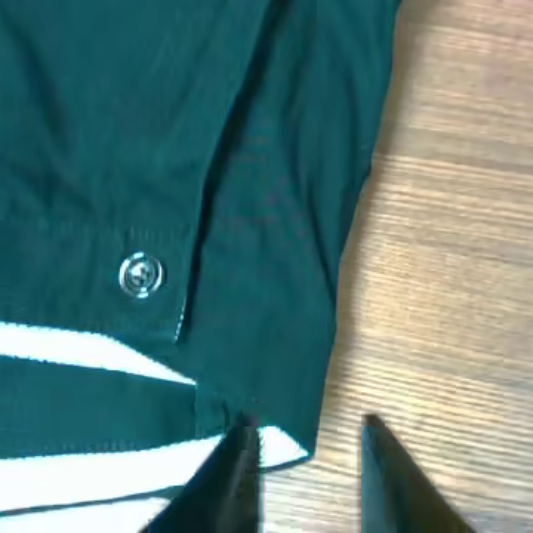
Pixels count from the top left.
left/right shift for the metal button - left by 58mm
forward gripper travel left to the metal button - 74mm
